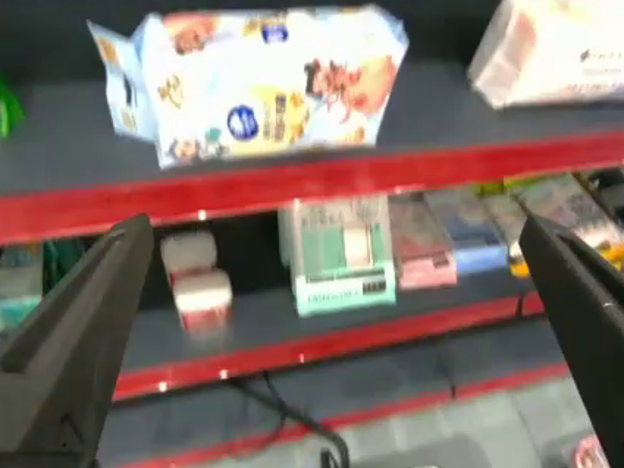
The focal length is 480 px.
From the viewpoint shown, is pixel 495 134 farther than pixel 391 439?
No

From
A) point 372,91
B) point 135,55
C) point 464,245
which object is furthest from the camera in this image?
point 464,245

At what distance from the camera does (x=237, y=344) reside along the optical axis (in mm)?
741

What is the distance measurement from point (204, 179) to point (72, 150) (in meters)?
0.117

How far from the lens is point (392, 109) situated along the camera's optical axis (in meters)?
0.504

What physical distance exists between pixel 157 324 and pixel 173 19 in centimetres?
49.6

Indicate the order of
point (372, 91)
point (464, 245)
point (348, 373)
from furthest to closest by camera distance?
1. point (348, 373)
2. point (464, 245)
3. point (372, 91)

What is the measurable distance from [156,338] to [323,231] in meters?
0.309

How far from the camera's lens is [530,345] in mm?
1264

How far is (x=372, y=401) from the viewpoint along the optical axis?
1091mm

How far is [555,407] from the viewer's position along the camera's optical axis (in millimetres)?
1245

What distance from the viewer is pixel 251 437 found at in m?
0.999

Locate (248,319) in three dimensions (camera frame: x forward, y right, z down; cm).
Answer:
(77.1, -10.0, 13.8)

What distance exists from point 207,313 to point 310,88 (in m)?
0.423

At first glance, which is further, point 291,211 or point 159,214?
point 291,211

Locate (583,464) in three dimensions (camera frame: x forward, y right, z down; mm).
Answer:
(1086, 622, 527)

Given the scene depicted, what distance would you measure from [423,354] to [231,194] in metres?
0.892

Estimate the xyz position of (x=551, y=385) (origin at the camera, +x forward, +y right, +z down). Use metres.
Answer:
(1.275, 0.639, 0.404)

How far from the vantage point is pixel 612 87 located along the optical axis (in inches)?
20.82

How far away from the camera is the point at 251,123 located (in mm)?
400

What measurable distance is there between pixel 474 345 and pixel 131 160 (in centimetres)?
105.4

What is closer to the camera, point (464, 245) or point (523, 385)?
point (464, 245)

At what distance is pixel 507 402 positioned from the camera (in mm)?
1229
